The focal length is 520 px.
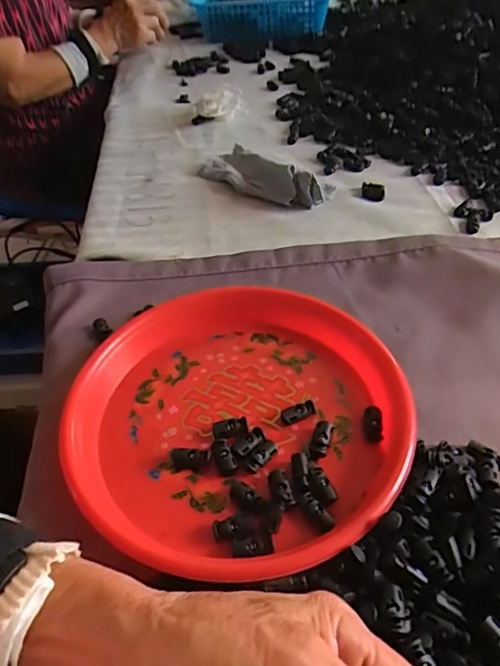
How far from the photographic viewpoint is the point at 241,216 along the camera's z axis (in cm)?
63.2

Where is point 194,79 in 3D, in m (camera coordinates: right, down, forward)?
(-0.107, -0.489, 1.003)

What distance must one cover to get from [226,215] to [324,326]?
0.245 metres

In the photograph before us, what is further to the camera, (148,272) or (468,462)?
(148,272)

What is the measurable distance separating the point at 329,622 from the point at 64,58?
3.281ft

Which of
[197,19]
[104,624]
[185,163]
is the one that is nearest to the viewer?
[104,624]

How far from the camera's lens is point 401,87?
771 millimetres

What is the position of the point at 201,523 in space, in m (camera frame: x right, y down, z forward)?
(-0.033, 0.130, 0.354)

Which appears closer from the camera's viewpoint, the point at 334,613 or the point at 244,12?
the point at 334,613

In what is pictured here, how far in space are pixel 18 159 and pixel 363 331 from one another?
0.892 meters

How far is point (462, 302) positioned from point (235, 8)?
0.884 metres

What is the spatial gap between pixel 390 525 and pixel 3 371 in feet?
2.514

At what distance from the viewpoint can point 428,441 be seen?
391mm

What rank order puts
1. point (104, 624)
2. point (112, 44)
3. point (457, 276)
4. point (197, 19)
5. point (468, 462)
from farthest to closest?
point (197, 19) > point (112, 44) > point (457, 276) > point (468, 462) > point (104, 624)

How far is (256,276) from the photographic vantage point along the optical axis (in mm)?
545

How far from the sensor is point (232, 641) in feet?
0.581

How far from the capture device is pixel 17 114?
0.940m

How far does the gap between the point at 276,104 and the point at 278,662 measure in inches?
32.64

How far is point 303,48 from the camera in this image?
1025 mm

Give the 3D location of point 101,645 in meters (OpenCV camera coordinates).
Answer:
(-0.056, 0.117, 0.195)

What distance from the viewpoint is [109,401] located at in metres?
0.422

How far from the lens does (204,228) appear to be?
24.10 inches

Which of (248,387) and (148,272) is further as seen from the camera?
(148,272)
